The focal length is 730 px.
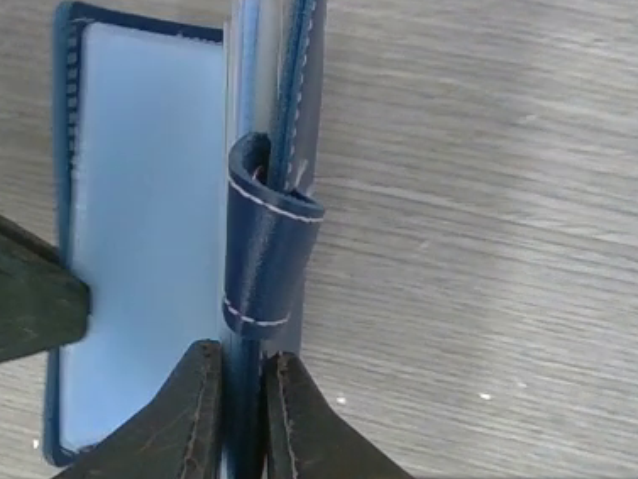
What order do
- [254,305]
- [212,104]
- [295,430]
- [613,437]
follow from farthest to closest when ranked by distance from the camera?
[613,437] > [212,104] > [254,305] > [295,430]

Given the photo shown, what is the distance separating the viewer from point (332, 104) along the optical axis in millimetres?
232

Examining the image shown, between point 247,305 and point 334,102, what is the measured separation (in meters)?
0.12

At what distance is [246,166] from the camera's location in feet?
0.40

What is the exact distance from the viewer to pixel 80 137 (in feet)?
0.49

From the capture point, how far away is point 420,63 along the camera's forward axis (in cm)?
23.1

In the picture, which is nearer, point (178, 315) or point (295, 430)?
point (295, 430)

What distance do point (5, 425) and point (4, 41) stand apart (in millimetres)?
128

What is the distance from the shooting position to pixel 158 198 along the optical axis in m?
0.15

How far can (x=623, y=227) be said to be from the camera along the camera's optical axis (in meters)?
0.23

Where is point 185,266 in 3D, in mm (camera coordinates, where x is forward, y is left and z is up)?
(158, 29, -6)

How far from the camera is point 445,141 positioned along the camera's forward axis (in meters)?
0.23

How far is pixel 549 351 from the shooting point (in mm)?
232

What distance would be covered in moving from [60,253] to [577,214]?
15.5 cm

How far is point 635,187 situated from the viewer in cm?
23.0

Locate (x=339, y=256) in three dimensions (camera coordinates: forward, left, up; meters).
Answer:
(0.233, -0.006, -0.006)

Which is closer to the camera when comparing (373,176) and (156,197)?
(156,197)

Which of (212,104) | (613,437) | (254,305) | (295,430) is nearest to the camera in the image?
(295,430)

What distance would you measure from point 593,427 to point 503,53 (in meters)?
0.12

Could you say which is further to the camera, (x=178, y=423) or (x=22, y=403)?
(x=22, y=403)

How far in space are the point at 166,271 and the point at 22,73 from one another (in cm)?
11.8

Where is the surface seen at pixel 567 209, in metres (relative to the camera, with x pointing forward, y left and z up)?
(0.231, -0.075, 0.009)
